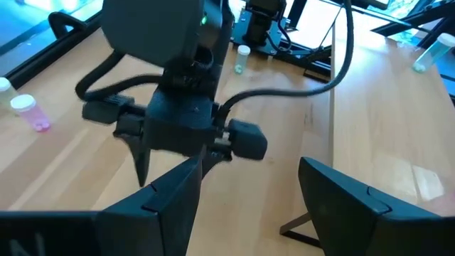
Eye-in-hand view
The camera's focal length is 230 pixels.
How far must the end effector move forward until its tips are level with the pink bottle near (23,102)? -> 22.5 centimetres
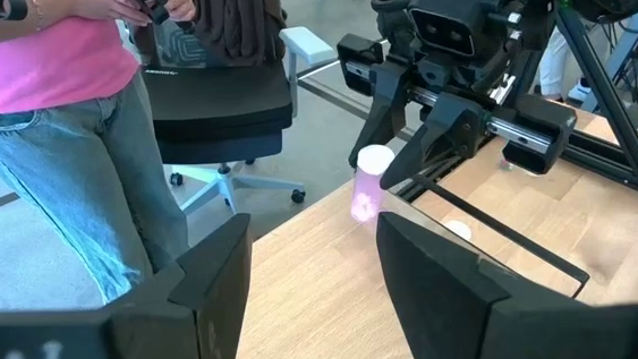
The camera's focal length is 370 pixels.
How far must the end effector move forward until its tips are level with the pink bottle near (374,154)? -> 15.5 centimetres
